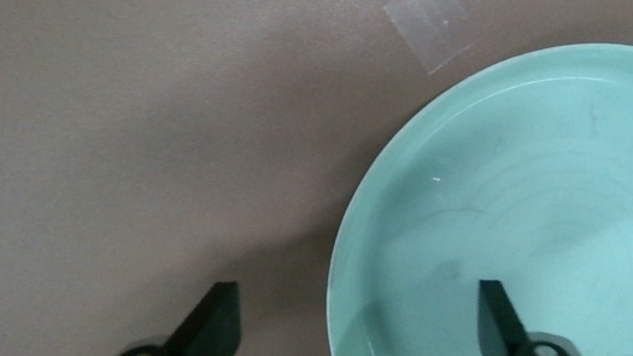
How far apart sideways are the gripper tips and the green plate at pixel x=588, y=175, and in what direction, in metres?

Right by 0.09 metres

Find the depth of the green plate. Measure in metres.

0.18 metres

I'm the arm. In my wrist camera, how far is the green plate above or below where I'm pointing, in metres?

Up by 0.04 metres

